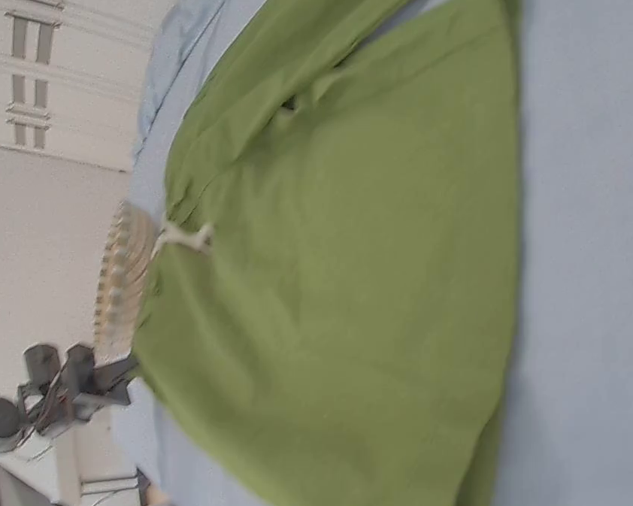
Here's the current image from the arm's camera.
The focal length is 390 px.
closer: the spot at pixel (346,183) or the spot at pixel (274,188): The spot at pixel (346,183).
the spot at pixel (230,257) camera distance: 30 cm.
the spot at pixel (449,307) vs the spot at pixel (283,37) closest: The spot at pixel (449,307).
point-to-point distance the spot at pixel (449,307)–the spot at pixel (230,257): 19 cm.
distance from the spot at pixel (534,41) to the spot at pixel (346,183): 12 cm.
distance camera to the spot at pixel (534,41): 14 cm.
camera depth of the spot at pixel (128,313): 58 cm.
